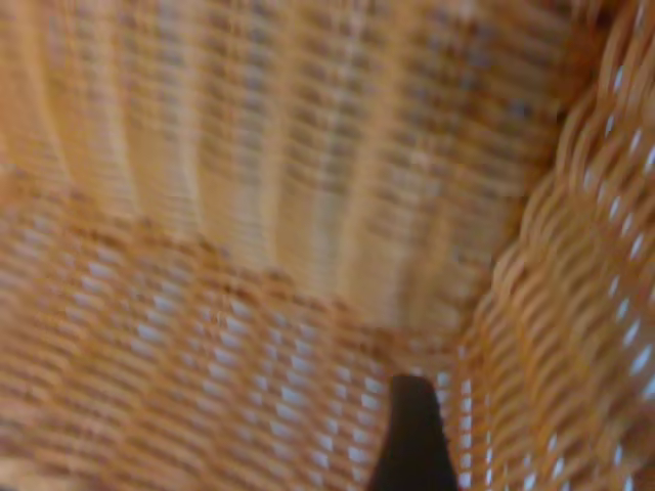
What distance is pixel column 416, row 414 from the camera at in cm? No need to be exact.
Close to 10 cm.
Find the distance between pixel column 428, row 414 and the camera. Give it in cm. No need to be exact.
The camera is 11 cm from pixel column 428, row 414.
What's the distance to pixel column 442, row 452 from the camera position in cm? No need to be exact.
Estimated at 9 cm.
